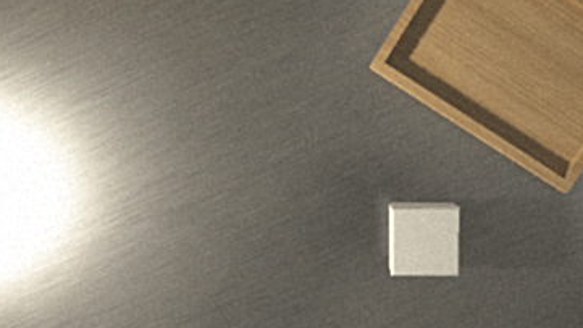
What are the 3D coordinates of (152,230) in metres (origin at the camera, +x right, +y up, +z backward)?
(-0.085, -0.041, -0.439)

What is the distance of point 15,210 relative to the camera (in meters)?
0.448

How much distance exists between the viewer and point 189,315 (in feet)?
1.437

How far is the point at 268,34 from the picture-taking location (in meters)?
0.427

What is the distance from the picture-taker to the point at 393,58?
1.364 feet

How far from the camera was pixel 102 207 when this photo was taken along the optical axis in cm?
44.2

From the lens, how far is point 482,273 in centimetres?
41.6

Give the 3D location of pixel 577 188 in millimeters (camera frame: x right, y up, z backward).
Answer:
(174, -14, -408)

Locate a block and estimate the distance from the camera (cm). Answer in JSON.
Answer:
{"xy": [423, 239], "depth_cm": 38.2}

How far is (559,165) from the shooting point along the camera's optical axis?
406mm

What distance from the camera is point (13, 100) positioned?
44.6 cm

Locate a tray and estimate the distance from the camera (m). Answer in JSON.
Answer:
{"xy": [515, 55], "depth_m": 0.407}
